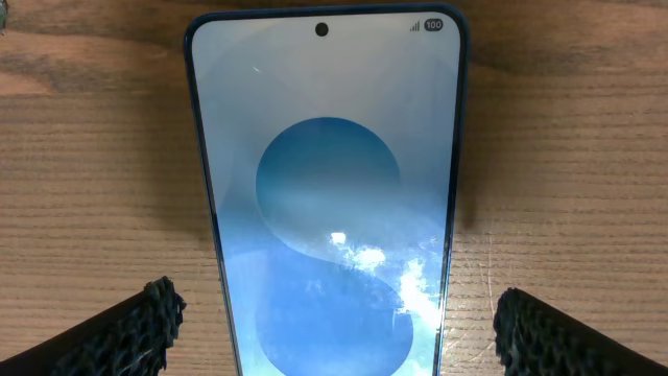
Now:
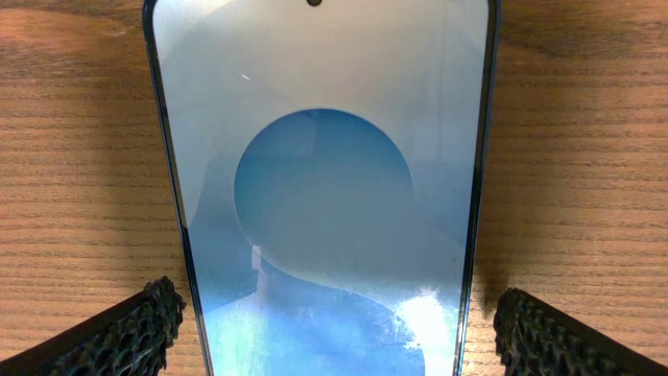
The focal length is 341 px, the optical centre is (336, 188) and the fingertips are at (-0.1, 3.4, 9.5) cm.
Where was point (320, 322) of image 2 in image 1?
[325, 291]
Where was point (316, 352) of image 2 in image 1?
[322, 318]
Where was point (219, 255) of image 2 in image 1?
[243, 237]
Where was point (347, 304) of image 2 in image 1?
[348, 276]
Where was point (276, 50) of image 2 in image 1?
[291, 71]
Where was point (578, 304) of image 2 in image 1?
[542, 278]
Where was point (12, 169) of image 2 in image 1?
[68, 166]
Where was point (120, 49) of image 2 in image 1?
[162, 68]
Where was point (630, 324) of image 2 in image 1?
[585, 294]
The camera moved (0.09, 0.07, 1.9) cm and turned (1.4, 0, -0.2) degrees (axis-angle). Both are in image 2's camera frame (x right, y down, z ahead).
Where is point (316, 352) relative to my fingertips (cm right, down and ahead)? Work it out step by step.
Same point in image 1: (322, 318)
Lens distortion: small
Without the rotation = (322, 318) rotated by (-1.4, 0, 0.2) degrees = (321, 328)
Parallax in y = 328 - 352 = -24 px
Pixels from centre = 328 - 188 = 140 px
Depth = (focal length · move down - pixels from centre · move ahead) / parallax = (341 · 0.07 - 140 · 1.9) / (-24) = (23.87 - 266) / (-24) = -242.13 / (-24) = 10.1 cm
Right of the camera = (x - centre x) · depth / focal length = (316 - 336) · 10.1 / 341 = -0.6 cm
Down from the camera = (y - centre y) · depth / focal length = (352 - 188) · 10.1 / 341 = 4.9 cm
Offset = (right, down, depth) - fingertips = (-0.6, 4.9, 10.1) - (-0.1, 3.4, 9.5) = (-0.5, 1.5, 0.6) cm
Would closing now pinch that exact spot? maybe
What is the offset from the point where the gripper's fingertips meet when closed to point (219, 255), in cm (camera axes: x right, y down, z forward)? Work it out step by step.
Same point in image 1: (243, 237)
Lens distortion: small
Without the rotation = (243, 237) rotated by (-1.4, 0, 0.2) degrees = (242, 245)
Parallax in x = 242 - 219 = 23 px
Pixels from centre = 242 - 336 = -94 px
Depth = (focal length · move right - pixels from centre · move ahead) / parallax = (341 · 0.09 - (-94) · 1.9) / 23 = (30.69 - (-178.6)) / 23 = 209.29 / 23 = 9.1 cm
Right of the camera = (x - centre x) · depth / focal length = (219 - 336) · 9.1 / 341 = -3.1 cm
Down from the camera = (y - centre y) · depth / focal length = (255 - 188) · 9.1 / 341 = 1.8 cm
Offset = (right, down, depth) - fingertips = (-3.1, 1.8, 9.1) - (-0.1, 3.4, 9.5) = (-3.0, -1.6, -0.4) cm
Would closing now pinch that exact spot? maybe
